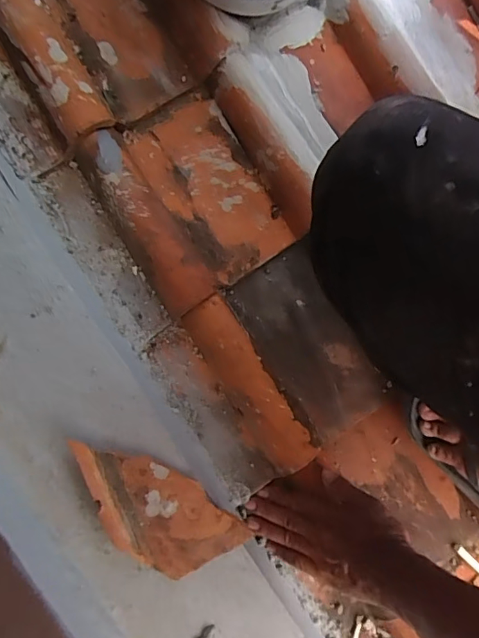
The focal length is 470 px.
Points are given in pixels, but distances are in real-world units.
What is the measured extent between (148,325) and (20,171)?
0.228m

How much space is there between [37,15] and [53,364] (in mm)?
383

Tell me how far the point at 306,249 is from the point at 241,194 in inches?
4.18

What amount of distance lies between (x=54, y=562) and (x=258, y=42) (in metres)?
0.630

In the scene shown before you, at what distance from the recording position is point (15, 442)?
0.451 m

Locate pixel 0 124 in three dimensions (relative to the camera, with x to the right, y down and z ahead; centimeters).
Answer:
(-27.3, -22.2, 53.7)

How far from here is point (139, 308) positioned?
22.11 inches

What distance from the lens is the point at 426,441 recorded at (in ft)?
1.853

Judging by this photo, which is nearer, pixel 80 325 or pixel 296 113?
pixel 80 325

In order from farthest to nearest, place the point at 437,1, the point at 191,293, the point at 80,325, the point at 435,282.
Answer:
1. the point at 437,1
2. the point at 191,293
3. the point at 80,325
4. the point at 435,282

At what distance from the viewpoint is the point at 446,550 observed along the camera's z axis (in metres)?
0.622

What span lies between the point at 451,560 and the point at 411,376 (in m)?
0.447

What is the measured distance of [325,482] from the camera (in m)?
0.555

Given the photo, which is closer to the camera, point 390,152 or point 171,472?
point 390,152

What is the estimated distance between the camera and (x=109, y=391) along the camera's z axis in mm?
481

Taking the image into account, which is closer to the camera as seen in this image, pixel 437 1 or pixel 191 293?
pixel 191 293

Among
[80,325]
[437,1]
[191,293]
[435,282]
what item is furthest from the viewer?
[437,1]

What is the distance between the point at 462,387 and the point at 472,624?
0.673ft

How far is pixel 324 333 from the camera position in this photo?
1.972 ft

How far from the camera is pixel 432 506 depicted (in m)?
0.621

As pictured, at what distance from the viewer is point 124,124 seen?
22.08 inches

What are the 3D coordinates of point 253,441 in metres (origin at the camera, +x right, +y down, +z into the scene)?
(0.018, 0.151, 0.579)

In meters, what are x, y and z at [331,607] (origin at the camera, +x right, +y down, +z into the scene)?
(0.117, 0.366, 0.597)
